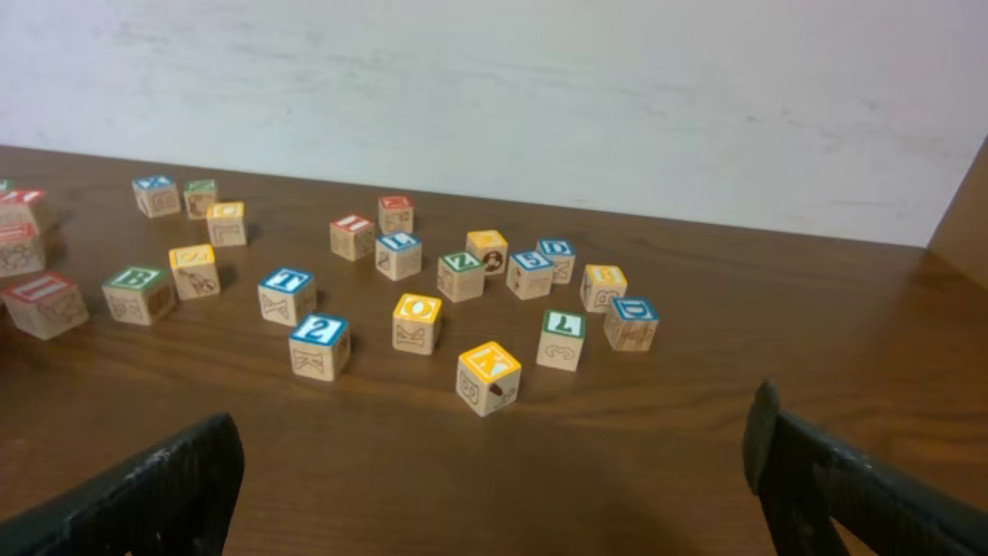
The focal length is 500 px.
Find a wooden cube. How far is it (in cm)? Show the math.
Location: (47, 306)
Edges: (32, 278), (59, 332)
Apparent size = sqrt((59 - 32)**2 + (332 - 278)**2) = 60 px
True size ~ 4.1 cm
Depth = focal length * true size / apparent size = 500 * 4.1 / 60 = 34.2 cm
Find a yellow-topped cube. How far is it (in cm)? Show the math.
Location: (488, 369)
Edges: (463, 353), (511, 401)
Apparent size = sqrt((511 - 463)**2 + (401 - 353)**2) = 68 px
True size ~ 4.4 cm
Depth = focal length * true size / apparent size = 500 * 4.4 / 68 = 32.4 cm
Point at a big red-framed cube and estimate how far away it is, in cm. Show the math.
Location: (351, 230)
Edges: (352, 215), (352, 260)
Apparent size = 260 - 215 = 45 px
True size ~ 4.2 cm
Depth = focal length * true size / apparent size = 500 * 4.2 / 45 = 46.7 cm
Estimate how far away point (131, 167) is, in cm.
59.5
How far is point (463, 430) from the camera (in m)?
0.308
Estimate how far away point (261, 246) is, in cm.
46.8
